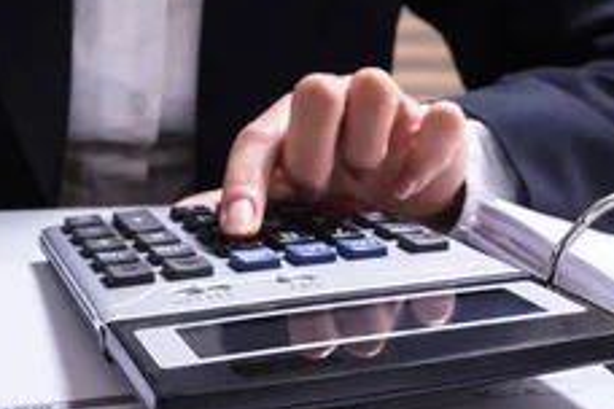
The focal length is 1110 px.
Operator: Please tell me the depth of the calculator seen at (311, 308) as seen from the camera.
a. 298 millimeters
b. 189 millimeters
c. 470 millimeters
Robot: a
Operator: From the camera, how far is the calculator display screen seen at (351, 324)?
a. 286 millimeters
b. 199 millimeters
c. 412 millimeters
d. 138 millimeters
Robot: a
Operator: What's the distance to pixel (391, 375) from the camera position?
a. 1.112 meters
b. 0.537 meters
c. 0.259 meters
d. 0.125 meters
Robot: c
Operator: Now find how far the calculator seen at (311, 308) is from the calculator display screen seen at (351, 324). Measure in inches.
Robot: 0.6 inches
